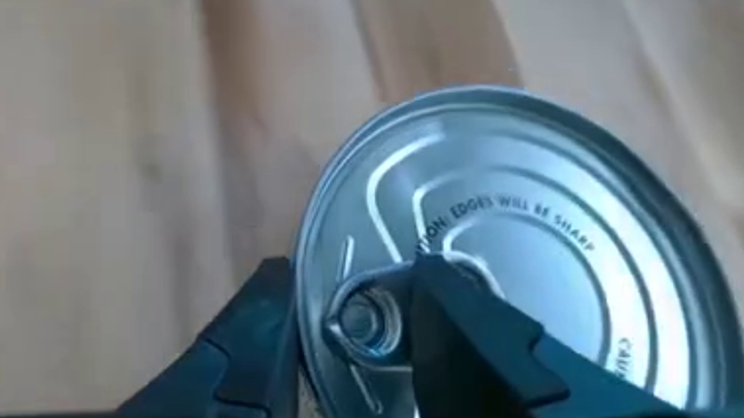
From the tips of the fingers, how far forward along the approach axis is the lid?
0.8 inches

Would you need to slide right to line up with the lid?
yes

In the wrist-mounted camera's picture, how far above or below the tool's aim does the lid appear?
up 0.5 inches

